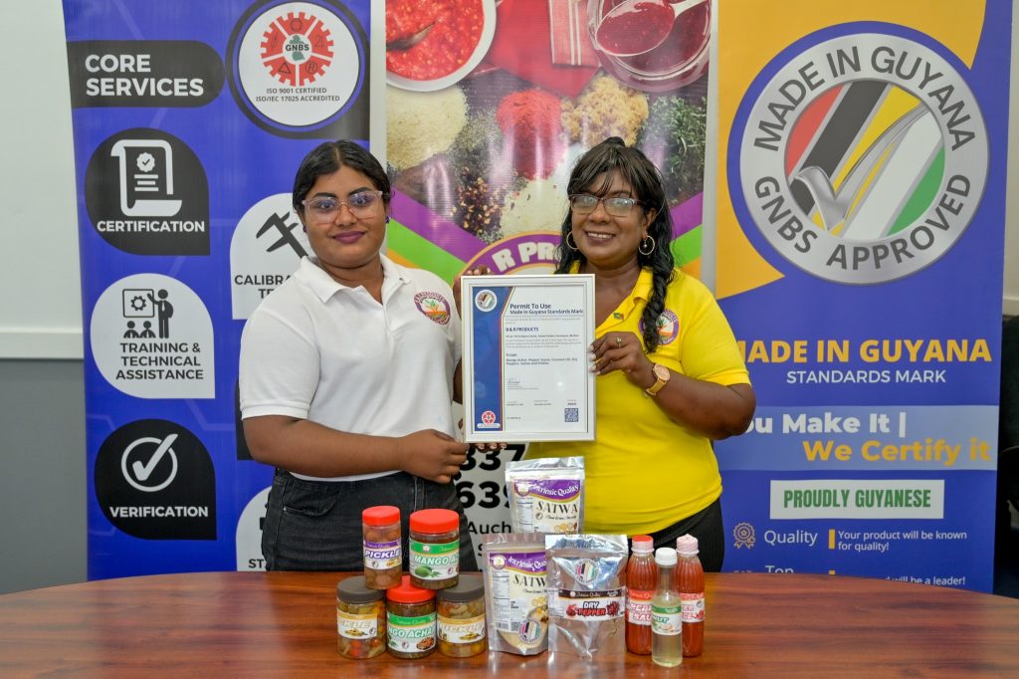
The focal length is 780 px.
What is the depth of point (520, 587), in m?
1.42
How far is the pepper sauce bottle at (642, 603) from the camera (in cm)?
139.9
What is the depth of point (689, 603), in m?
1.39
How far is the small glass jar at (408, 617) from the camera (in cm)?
142.0
